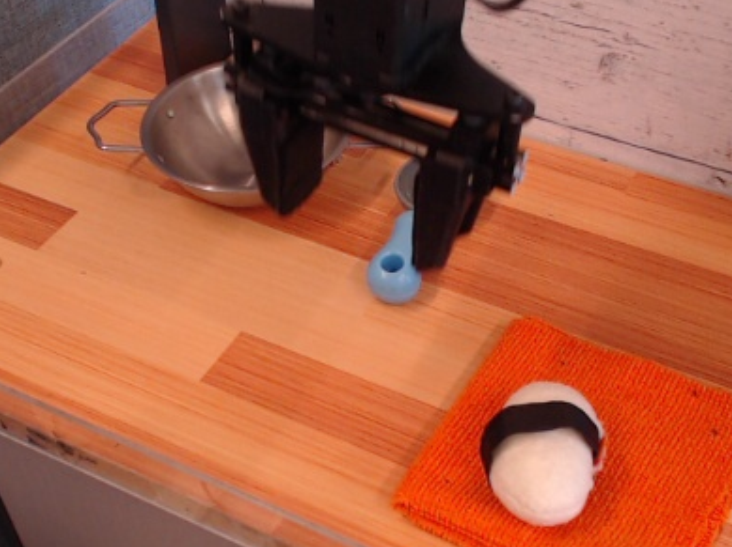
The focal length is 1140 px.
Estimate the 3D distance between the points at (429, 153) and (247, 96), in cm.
6.1
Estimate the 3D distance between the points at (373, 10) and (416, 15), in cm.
1.4
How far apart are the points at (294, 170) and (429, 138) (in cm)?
5.8
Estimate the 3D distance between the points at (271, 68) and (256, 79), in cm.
0.6
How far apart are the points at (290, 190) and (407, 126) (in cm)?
5.6
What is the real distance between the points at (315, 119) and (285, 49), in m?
0.027
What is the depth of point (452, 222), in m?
0.343
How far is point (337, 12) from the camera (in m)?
0.317
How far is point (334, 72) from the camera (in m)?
0.330
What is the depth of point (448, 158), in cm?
32.9
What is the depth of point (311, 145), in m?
0.382
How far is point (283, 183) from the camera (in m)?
0.373
